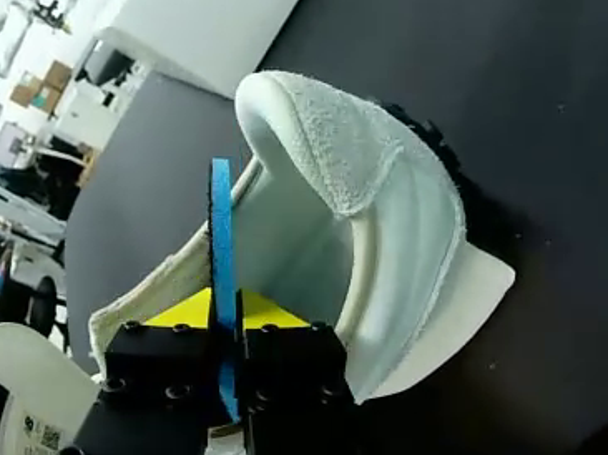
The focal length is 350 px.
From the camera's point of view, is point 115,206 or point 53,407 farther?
point 115,206

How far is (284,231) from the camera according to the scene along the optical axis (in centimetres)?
14.2

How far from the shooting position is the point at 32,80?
281.5cm

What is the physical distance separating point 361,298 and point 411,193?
0.031 m

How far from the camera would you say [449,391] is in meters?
0.132

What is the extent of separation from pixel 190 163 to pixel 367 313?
0.290 m

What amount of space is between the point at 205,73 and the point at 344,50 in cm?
13.0

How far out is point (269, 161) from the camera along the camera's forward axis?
0.122 m

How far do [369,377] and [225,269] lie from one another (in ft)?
0.181

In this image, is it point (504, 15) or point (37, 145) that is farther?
point (37, 145)

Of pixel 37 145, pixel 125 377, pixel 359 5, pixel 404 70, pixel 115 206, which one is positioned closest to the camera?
pixel 125 377

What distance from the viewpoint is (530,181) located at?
13.5cm

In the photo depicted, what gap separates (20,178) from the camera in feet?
9.819

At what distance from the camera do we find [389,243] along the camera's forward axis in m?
0.092

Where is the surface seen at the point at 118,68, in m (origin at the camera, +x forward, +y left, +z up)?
(1.201, 0.756, 0.649)

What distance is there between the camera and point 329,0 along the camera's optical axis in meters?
0.271

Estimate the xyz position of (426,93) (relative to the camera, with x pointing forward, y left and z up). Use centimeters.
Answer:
(18.5, -7.3, 7.3)

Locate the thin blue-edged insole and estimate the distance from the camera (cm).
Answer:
[221,241], 10.1 cm
